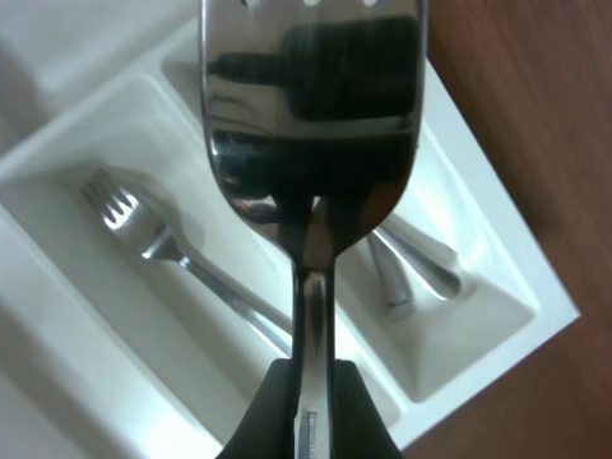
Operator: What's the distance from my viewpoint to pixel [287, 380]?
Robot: ~7.9 cm
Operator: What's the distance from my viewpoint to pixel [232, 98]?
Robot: ~7.0 cm
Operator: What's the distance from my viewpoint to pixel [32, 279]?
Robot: ~25.4 cm
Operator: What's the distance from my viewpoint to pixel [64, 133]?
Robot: ~20.6 cm
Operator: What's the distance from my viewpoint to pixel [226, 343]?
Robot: ~27.5 cm
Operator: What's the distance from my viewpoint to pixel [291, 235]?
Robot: ~7.7 cm
